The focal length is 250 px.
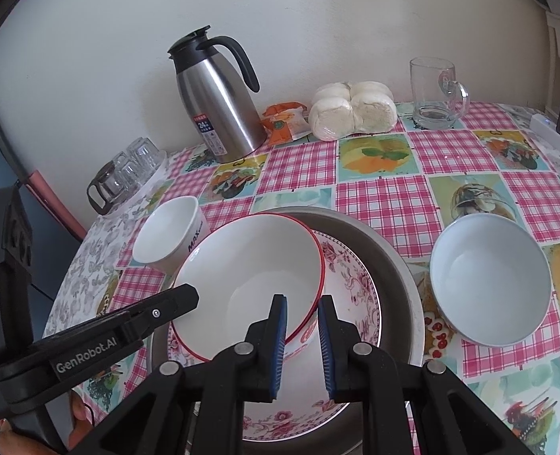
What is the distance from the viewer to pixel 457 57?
32.4 cm

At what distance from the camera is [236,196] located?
0.389m

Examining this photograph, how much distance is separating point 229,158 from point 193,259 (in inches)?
13.18

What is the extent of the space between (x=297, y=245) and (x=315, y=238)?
0.071 feet

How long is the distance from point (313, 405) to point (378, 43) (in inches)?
23.02

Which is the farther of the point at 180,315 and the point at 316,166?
the point at 316,166

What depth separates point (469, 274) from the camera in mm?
160

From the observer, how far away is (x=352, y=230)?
19.3cm

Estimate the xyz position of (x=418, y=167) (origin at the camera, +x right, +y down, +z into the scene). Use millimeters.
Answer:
(187, -84, 288)

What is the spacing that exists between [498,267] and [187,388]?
0.781 feet

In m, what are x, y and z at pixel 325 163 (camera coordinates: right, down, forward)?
(0.068, -0.098, 0.359)

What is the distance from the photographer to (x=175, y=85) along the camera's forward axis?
1.721 feet

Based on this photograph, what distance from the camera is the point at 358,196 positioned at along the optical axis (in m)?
0.295

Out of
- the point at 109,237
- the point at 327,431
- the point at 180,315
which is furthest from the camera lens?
the point at 109,237

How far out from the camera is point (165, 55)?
456 mm

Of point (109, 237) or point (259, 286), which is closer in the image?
point (259, 286)

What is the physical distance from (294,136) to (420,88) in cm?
24.2

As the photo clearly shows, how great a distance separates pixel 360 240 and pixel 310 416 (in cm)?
13.6

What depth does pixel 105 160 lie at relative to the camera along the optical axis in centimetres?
76.9

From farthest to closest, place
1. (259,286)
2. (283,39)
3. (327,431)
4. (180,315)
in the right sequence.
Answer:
(283,39)
(259,286)
(180,315)
(327,431)

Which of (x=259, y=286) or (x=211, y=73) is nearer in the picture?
(x=259, y=286)

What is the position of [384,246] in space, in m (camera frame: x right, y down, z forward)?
(0.078, 0.014, 0.171)

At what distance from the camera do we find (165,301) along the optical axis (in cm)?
14.0
